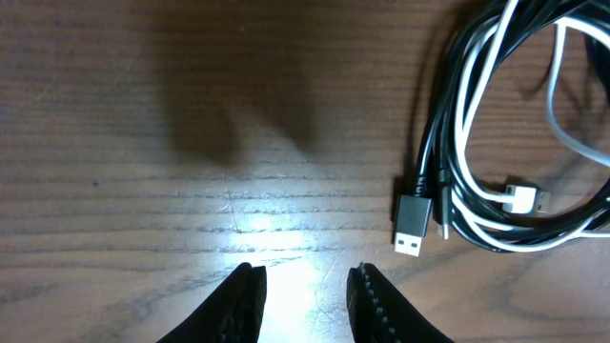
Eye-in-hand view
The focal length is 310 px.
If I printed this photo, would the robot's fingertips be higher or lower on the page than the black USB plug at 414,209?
lower
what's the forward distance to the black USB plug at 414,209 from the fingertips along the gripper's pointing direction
4.9cm
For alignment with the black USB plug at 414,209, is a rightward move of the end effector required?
yes
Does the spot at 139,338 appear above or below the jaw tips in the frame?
below
